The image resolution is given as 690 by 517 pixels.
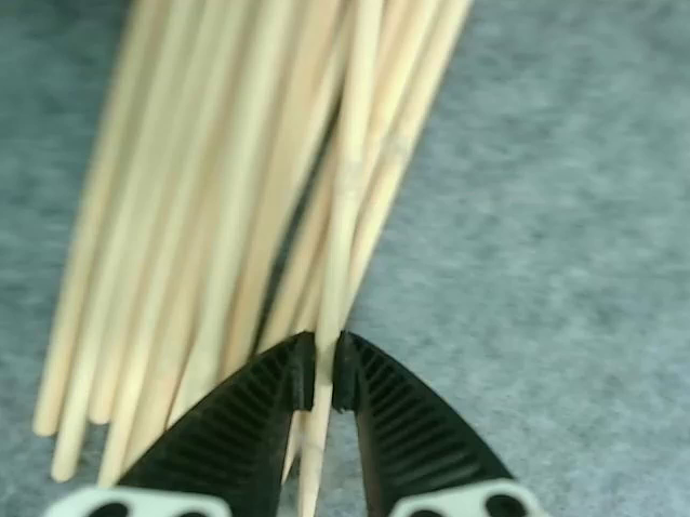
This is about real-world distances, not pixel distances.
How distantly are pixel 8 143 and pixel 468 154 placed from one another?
0.11 m

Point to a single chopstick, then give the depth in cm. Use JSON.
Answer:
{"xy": [350, 206], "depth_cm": 11.4}

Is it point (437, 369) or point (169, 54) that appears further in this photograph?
point (437, 369)

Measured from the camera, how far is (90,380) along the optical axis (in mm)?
130

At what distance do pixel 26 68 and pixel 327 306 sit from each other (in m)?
0.09

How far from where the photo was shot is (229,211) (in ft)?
0.38

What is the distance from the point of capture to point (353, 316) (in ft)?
0.42

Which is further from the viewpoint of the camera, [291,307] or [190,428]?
[291,307]

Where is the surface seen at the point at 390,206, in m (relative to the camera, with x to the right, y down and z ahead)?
(0.012, -0.013, 0.122)

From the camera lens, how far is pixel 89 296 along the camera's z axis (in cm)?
12.5

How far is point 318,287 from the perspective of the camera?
12.6 centimetres

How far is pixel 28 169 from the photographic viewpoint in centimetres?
11.9

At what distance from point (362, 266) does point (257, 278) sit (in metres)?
0.03

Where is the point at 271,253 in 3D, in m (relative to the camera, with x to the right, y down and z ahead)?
(-0.018, -0.001, 0.123)

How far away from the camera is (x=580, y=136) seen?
11.9cm

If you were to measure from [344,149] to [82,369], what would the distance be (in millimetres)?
88

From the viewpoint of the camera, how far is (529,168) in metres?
0.12

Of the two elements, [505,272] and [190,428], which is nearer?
[190,428]
